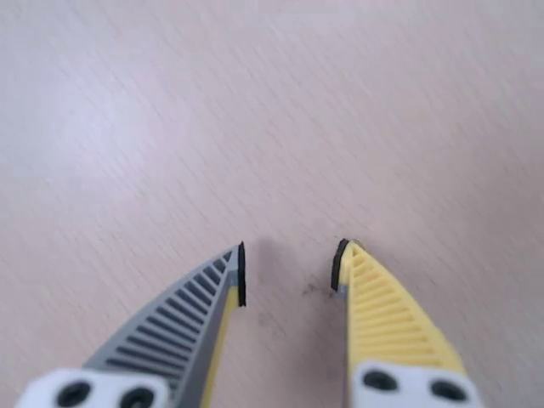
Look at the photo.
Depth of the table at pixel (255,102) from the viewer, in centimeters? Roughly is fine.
12
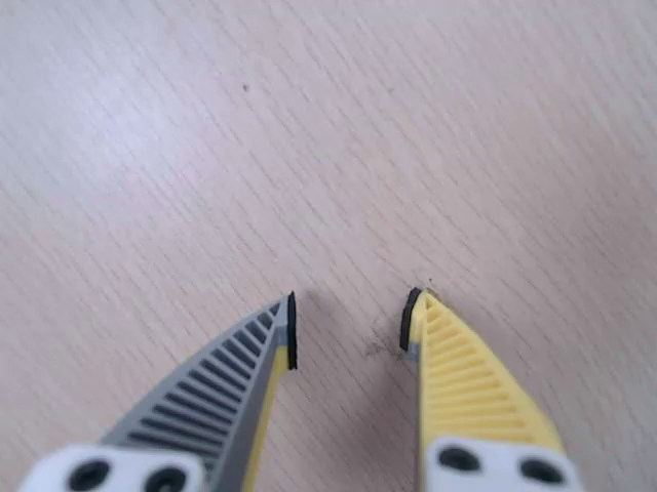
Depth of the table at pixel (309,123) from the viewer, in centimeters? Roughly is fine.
12
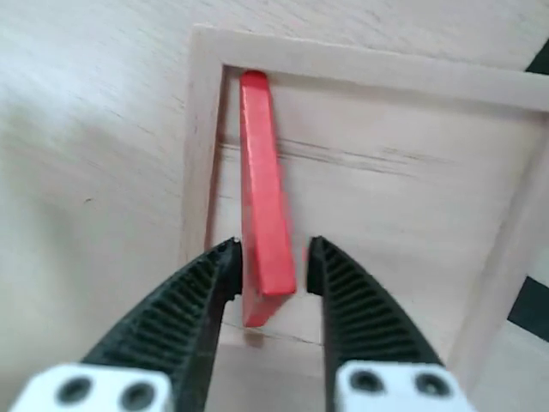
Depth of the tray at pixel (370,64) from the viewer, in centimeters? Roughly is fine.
12
